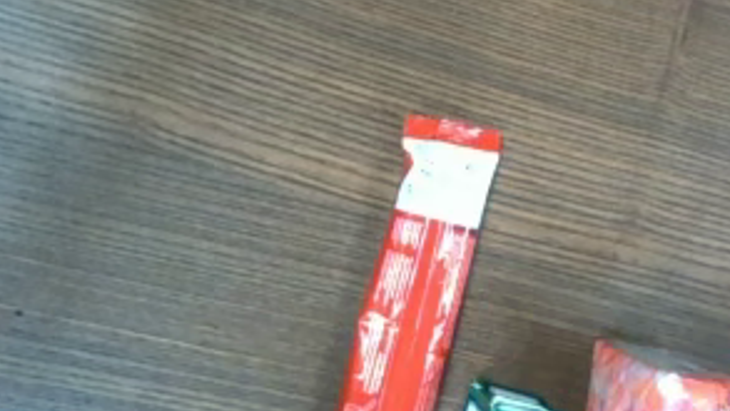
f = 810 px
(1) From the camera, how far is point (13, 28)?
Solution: The distance from the camera to point (13, 28) is 24.5 centimetres.
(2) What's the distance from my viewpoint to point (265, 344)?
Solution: The z-distance from the camera to point (265, 344) is 25.6 centimetres.
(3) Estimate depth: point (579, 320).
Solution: The estimated depth of point (579, 320) from the camera is 26.8 centimetres.
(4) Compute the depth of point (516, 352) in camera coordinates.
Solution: Point (516, 352) appears at a camera distance of 26.6 centimetres.
